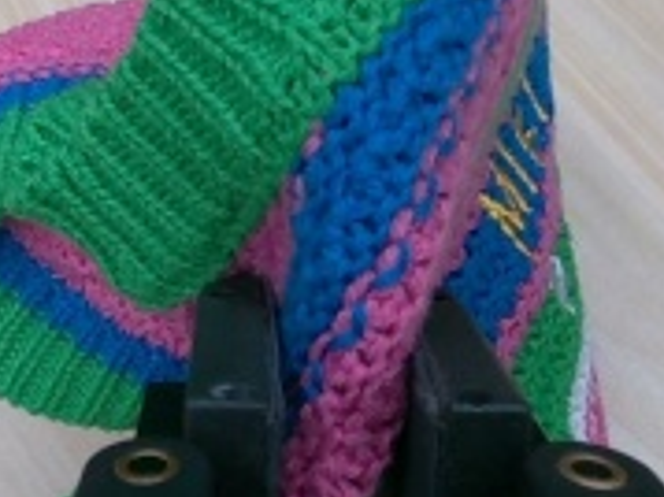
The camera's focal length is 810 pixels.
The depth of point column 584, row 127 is 25cm.
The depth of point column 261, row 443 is 7cm.
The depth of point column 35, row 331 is 11cm.
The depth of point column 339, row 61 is 8cm.
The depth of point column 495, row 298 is 10cm.
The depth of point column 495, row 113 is 9cm.
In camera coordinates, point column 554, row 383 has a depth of 12cm.
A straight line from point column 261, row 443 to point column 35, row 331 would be 5cm long.
